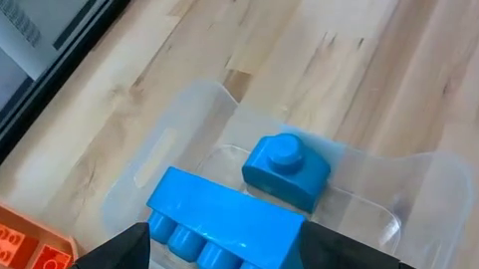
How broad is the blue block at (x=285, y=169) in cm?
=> 6 cm.
